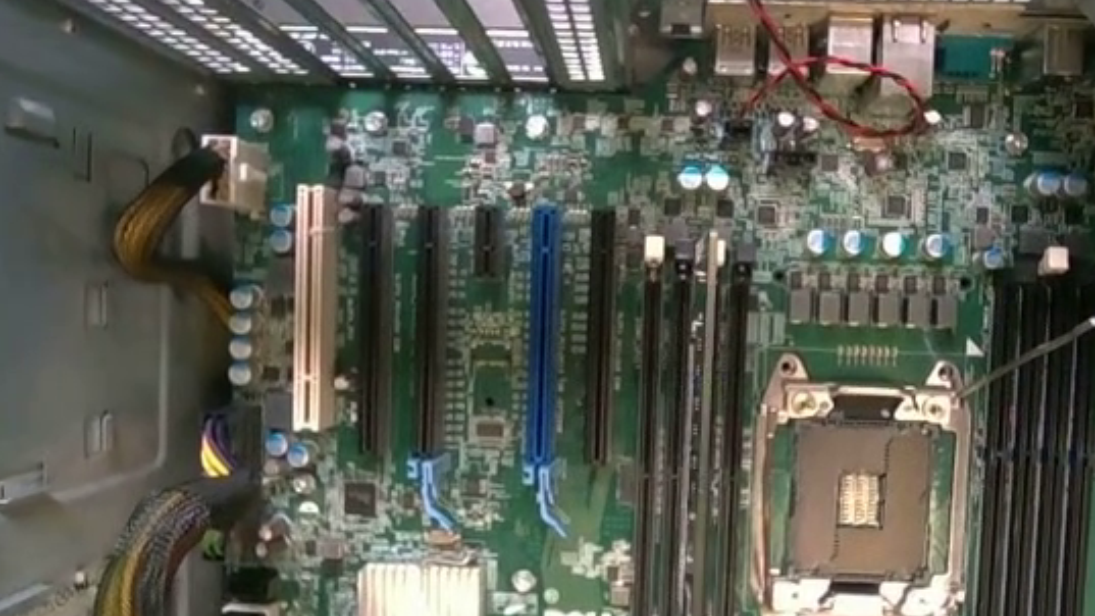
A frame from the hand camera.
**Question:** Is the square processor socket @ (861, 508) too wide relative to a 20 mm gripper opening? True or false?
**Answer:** true

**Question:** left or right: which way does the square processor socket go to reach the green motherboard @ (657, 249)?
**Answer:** left

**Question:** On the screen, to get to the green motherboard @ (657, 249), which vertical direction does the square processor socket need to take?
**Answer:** up

